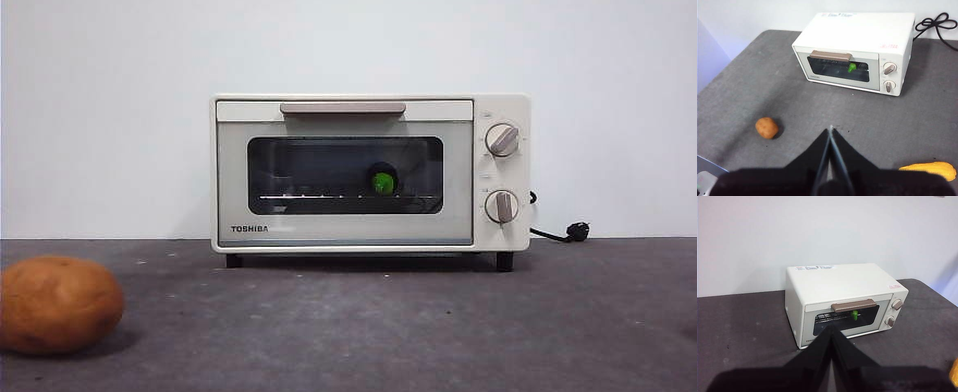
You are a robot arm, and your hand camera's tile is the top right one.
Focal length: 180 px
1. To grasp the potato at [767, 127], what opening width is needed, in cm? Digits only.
8.4
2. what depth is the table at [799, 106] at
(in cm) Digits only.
70.4
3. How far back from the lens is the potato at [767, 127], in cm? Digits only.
60.8
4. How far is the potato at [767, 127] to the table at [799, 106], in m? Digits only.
0.148
